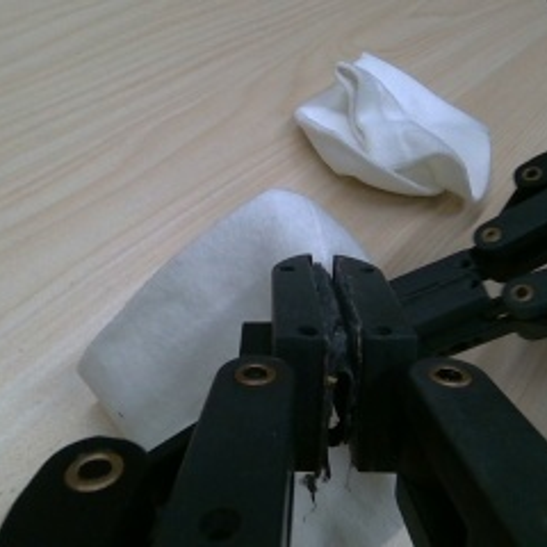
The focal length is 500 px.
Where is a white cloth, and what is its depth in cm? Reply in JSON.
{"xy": [393, 137], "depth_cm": 22.1}
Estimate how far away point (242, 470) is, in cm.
5.4
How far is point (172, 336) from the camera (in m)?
0.11
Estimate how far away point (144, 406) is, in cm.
12.0
